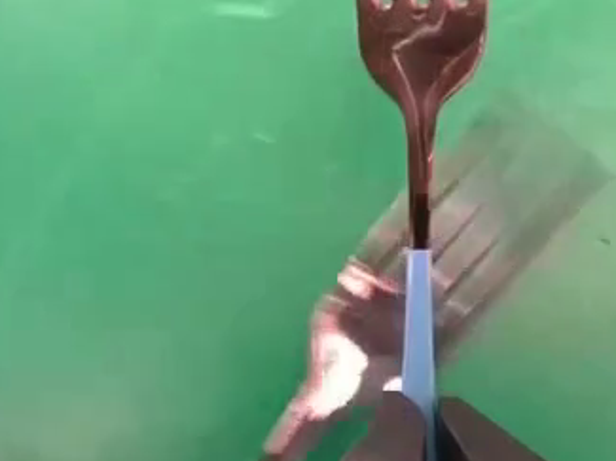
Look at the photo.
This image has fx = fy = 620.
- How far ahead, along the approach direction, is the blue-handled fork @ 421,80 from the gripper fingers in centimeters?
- Roughly 1.2 centimeters.
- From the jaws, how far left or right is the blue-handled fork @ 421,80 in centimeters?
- Should be 0.2 centimeters to the left.
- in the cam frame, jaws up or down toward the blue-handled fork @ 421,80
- Go up.
